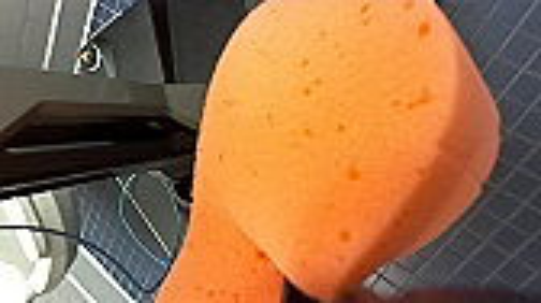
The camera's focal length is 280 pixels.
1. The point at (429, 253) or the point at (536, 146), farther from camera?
The farther one is the point at (429, 253).
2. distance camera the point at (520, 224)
Looks like 53.8 cm.
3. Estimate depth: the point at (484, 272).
57.6 cm, roughly.
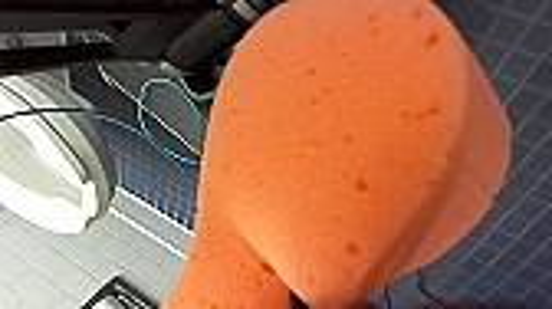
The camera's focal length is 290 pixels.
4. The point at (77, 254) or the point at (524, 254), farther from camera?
The farther one is the point at (77, 254).
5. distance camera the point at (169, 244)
Looks like 125.3 cm.
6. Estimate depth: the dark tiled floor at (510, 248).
67.7 cm, roughly.
